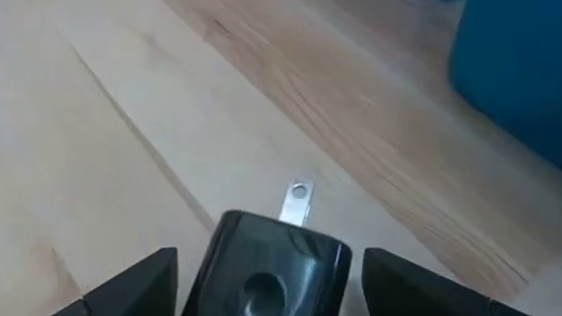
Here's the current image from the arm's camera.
<question>sideways offset the small black adapter located at 261,307 vs gripper
(Unit: cm) Format: JSON Positive means right.</question>
<answer>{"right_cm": -0.5}</answer>
